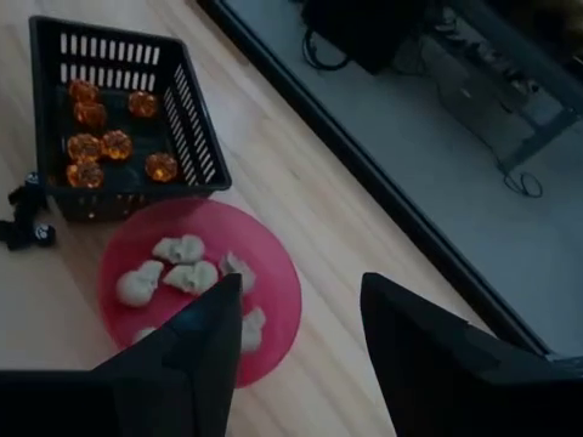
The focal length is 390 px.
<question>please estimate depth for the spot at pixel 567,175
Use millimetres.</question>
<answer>2731 mm</answer>
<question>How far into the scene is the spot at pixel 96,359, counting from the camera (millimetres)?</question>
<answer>213 mm</answer>
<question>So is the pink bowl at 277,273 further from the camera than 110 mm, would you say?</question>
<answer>yes</answer>
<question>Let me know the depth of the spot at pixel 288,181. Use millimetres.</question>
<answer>360 mm</answer>
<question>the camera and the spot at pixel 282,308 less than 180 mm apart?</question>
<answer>no</answer>
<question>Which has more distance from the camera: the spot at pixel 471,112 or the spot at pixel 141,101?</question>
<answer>the spot at pixel 471,112</answer>
